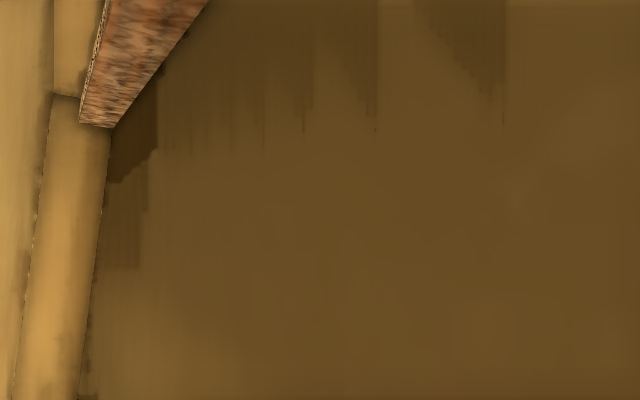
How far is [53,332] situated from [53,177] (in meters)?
0.366

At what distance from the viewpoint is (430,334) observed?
163mm

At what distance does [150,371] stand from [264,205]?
32.0cm

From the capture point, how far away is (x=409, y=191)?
0.182 metres

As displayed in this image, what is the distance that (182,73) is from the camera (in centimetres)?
58.3

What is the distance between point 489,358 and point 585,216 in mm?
45

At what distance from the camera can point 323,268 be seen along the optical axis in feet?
0.758

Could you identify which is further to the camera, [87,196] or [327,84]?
[87,196]

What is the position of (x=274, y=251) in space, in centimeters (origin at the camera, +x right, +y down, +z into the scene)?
(-2.4, 2.7, 28.3)

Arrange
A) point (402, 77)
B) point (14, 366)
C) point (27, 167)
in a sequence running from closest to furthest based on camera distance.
1. point (402, 77)
2. point (27, 167)
3. point (14, 366)

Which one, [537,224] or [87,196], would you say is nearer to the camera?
[537,224]

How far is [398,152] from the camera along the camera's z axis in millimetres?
191

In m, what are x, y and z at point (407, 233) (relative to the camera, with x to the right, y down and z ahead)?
(0.029, 0.011, 0.180)

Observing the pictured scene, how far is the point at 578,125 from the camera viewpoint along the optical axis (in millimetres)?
125

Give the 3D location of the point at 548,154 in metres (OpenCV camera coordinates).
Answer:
(0.056, -0.011, 0.132)

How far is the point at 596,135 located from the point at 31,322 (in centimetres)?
138.0

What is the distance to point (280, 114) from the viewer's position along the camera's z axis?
0.985ft

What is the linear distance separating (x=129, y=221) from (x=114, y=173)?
0.362 metres

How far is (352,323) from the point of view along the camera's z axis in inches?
8.04

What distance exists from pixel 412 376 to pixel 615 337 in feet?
0.233

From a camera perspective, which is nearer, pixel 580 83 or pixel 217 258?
pixel 580 83

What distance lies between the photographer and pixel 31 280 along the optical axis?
1253 millimetres

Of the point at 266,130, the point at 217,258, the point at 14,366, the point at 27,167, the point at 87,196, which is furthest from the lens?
the point at 87,196
